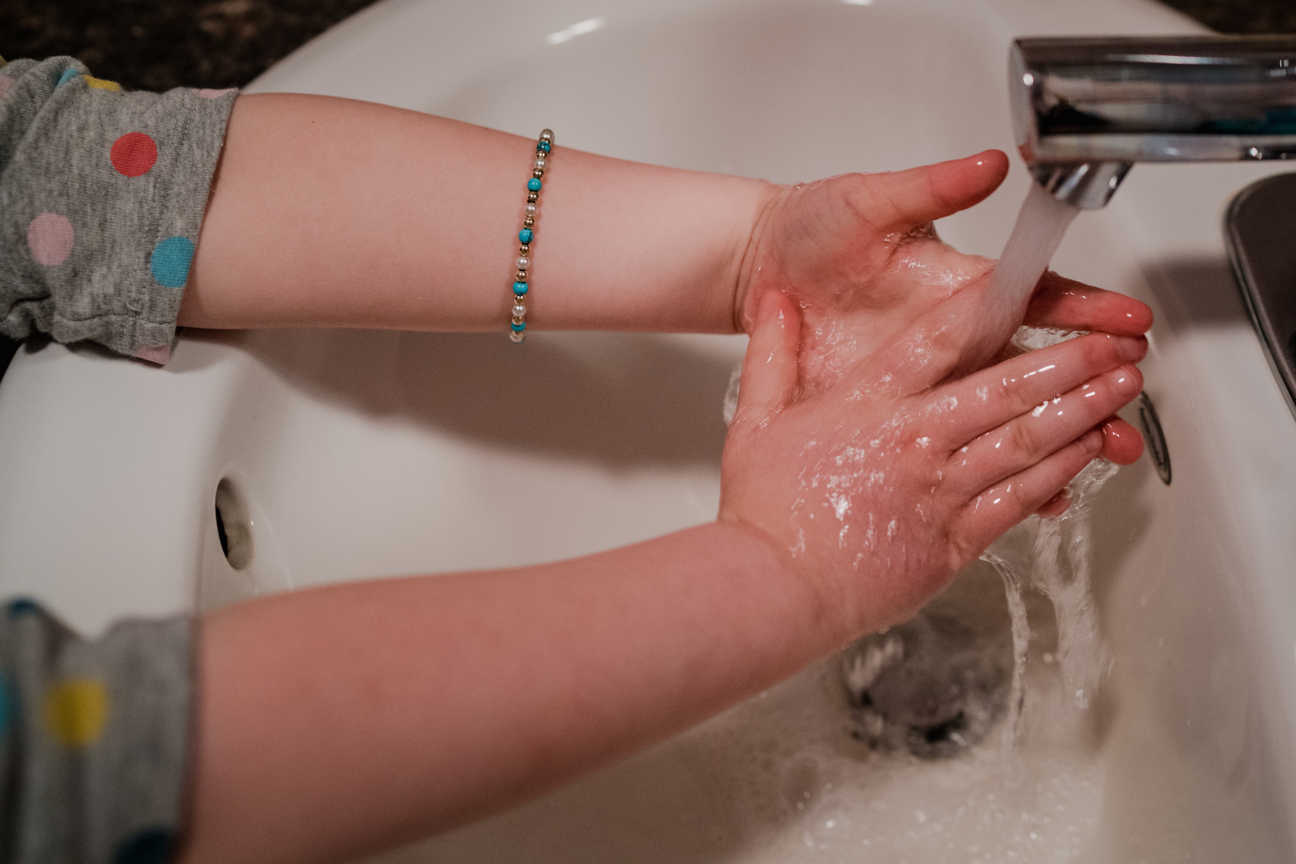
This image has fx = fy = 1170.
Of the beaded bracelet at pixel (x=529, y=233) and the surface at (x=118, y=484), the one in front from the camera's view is the surface at (x=118, y=484).
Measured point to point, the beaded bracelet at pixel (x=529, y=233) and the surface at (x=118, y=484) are 10.8 cm apart.
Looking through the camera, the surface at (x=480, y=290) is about 28.8 cm away.
